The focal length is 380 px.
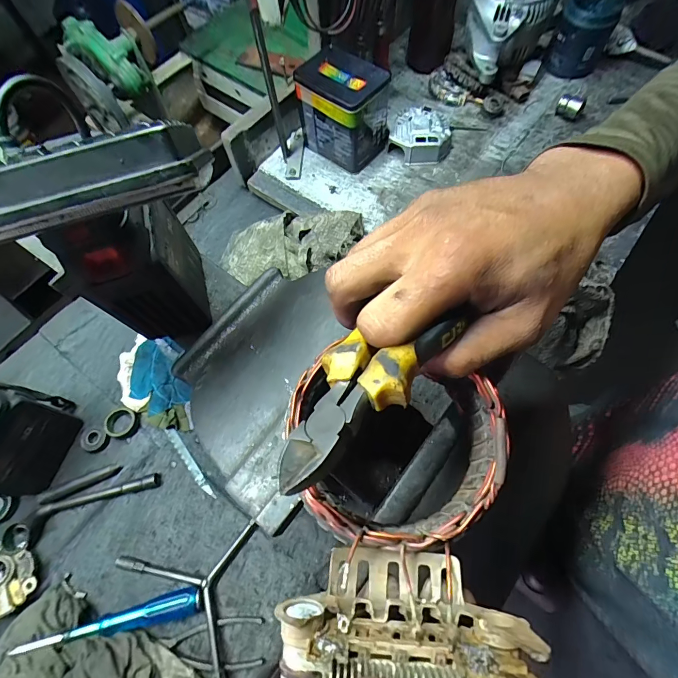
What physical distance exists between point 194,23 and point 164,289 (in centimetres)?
162.4

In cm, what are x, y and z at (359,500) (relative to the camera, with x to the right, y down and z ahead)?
(1.8, 14.7, 34.5)

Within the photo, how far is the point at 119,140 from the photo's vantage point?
166mm

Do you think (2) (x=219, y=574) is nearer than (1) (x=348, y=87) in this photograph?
Yes

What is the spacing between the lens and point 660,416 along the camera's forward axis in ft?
0.99

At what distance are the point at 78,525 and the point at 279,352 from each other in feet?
1.41

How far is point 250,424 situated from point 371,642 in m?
0.15

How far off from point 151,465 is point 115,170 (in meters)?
0.46

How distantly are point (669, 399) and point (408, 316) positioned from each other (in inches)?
10.84

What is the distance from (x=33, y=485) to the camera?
1.598 ft

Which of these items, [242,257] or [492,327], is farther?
[242,257]

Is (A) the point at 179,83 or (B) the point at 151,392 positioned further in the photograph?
(A) the point at 179,83

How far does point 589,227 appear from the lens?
0.17 meters

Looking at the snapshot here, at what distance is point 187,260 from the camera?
0.40 m

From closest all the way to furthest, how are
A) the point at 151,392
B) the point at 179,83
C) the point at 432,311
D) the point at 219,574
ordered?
1. the point at 432,311
2. the point at 219,574
3. the point at 151,392
4. the point at 179,83

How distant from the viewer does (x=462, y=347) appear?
7.08 inches

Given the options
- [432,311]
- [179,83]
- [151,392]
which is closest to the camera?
[432,311]

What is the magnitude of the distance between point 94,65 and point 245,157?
0.33 metres

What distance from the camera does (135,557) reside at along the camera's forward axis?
471mm

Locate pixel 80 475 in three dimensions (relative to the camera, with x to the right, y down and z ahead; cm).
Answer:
(-35.4, 18.6, 51.6)

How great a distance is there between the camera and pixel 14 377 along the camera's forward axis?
558 mm

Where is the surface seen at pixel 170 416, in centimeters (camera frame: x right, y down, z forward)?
(-23.6, 10.9, 53.0)

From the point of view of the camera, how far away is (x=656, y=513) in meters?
0.27
